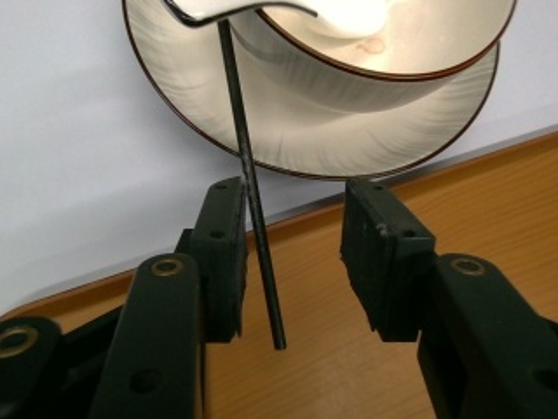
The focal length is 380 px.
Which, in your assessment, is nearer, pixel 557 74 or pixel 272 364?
pixel 272 364

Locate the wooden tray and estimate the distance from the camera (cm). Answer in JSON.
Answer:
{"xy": [529, 201], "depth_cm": 20.1}

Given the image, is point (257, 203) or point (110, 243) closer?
point (257, 203)

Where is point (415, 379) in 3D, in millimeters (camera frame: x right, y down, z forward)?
(60, 75, 167)

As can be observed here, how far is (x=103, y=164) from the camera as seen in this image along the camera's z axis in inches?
6.62

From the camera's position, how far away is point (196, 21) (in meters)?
0.096

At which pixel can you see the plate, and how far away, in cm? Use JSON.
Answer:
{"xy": [189, 96], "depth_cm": 16.2}

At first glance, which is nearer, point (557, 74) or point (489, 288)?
point (489, 288)

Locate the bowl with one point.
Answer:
[424,44]

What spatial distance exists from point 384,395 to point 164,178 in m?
0.136

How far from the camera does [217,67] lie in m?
0.182

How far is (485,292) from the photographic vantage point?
0.067 metres

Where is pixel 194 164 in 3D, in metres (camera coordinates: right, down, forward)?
(-0.040, -0.021, 0.175)

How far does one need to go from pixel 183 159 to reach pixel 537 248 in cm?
18.3

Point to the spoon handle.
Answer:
(197, 14)

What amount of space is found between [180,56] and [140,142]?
0.143 feet

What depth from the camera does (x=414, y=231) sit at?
0.080m

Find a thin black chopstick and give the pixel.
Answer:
(250, 175)

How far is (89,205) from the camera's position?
0.536 feet

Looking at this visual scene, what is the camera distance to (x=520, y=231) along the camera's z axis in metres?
0.196

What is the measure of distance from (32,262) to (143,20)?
113mm

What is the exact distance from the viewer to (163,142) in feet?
0.575
